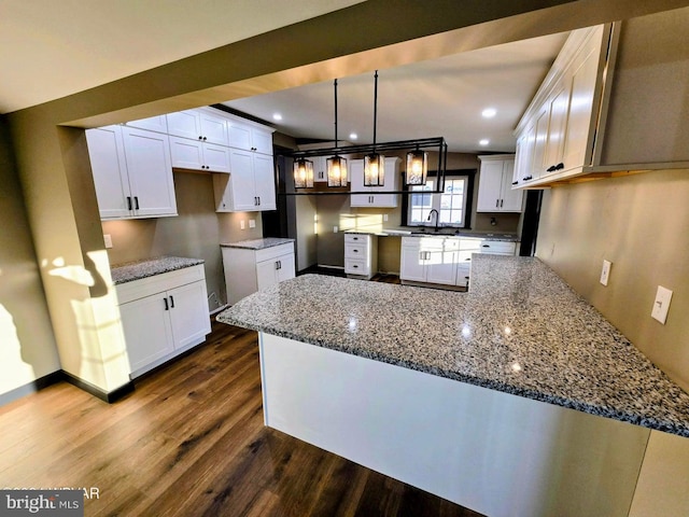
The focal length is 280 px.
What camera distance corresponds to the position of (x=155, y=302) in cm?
246

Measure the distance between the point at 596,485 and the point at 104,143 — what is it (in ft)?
11.9

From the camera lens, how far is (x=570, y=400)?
2.80 feet

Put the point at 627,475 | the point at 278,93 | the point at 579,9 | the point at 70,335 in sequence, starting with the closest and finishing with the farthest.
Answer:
1. the point at 579,9
2. the point at 627,475
3. the point at 70,335
4. the point at 278,93

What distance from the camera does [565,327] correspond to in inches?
51.2

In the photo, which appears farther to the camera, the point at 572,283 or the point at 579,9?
the point at 572,283

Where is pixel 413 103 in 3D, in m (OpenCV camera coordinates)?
(0.66, -1.47, 2.66)

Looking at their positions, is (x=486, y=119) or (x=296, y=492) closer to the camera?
(x=296, y=492)

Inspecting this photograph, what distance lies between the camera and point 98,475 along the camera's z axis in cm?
160

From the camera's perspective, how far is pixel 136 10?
1.02m

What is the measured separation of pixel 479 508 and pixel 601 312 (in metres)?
1.16

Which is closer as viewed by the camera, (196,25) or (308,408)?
(196,25)

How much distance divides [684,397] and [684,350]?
5.7 inches

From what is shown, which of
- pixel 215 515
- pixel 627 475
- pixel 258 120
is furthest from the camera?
pixel 258 120

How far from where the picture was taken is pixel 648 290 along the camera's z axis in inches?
42.4

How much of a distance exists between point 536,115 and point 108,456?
376 cm

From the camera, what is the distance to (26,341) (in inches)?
87.7

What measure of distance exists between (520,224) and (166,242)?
487cm

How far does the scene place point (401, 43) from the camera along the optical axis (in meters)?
0.93

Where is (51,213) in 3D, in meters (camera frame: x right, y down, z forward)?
(-2.13, -0.32, 2.03)

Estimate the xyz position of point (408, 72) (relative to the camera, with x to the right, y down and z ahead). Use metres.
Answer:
(0.47, -1.35, 2.03)

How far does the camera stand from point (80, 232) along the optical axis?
6.33 ft

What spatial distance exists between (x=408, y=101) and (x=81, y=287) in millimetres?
3085
